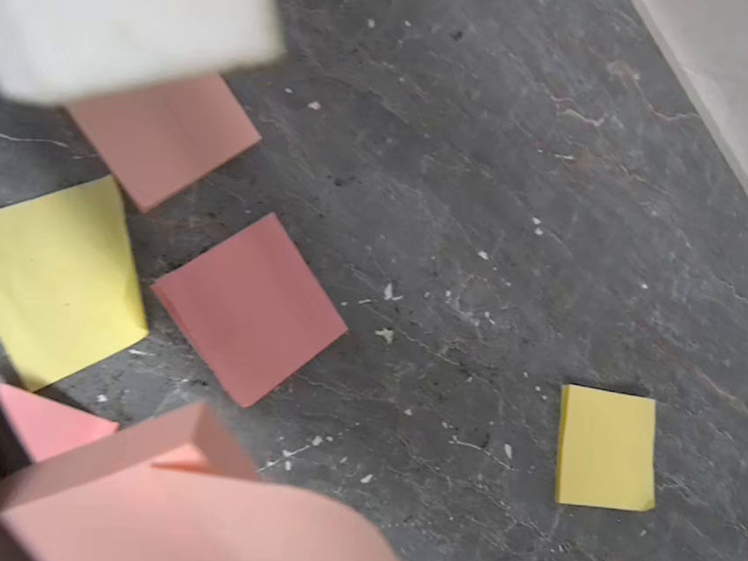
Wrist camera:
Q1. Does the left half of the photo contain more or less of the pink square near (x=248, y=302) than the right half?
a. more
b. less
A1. a

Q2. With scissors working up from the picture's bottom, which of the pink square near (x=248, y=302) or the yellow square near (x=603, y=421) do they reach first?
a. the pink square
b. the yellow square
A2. b

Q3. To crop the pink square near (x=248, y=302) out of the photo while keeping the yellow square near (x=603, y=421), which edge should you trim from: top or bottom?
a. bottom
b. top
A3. b

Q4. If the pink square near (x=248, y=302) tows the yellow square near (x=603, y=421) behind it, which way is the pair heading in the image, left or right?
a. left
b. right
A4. a

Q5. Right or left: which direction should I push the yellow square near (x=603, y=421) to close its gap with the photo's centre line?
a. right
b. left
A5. b

